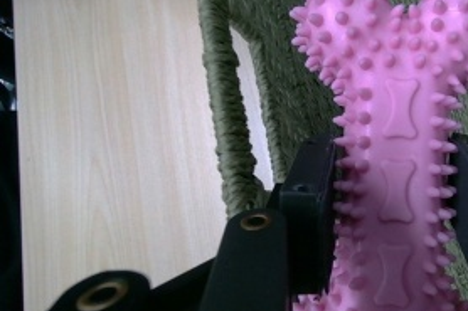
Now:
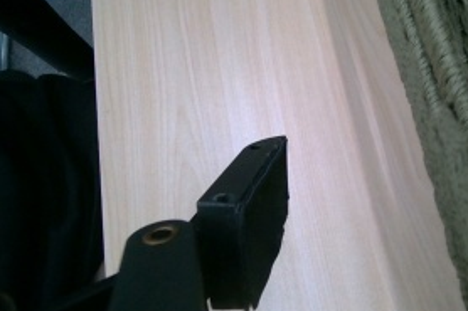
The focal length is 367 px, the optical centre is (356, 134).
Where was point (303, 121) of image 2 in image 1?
[206, 166]
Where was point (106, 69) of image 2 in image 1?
[28, 116]
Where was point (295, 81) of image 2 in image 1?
[199, 123]
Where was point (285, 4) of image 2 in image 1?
[192, 39]
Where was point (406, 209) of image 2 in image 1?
hidden
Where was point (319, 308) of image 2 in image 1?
out of view
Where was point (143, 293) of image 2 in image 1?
on the gripper
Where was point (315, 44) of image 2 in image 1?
hidden
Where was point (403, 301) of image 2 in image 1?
out of view
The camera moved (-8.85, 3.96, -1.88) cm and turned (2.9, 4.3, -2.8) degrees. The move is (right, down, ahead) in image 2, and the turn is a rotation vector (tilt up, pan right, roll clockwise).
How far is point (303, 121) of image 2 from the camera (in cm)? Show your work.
Same point in image 1: (206, 166)
Lens distortion: small
Without the rotation = (206, 166) rotated by (-2.9, -4.3, 2.8) degrees = (170, 178)
Shift in x = 170 - 303 = -133 px
Pixels from centre = 170 - 356 = -186 px
Depth = (focal length · move right - pixels from centre · move ahead) / shift = (367 · (-8.85) - (-186) · (-1.88)) / (-133) = (-3247.95 - 349.68) / (-133) = -3597.63 / (-133) = 27.0 cm
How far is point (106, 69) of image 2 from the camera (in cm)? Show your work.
Same point in image 1: (28, 116)
Lens distortion: small
Without the rotation = (28, 116) rotated by (-2.9, -4.3, 2.8) degrees = (-23, 116)
Shift in x = -23 - 106 = -129 px
Pixels from centre = -23 - 356 = -379 px
Depth = (focal length · move right - pixels from centre · move ahead) / shift = (367 · (-8.85) - (-379) · (-1.88)) / (-129) = (-3247.95 - 712.52) / (-129) = -3960.47 / (-129) = 30.7 cm
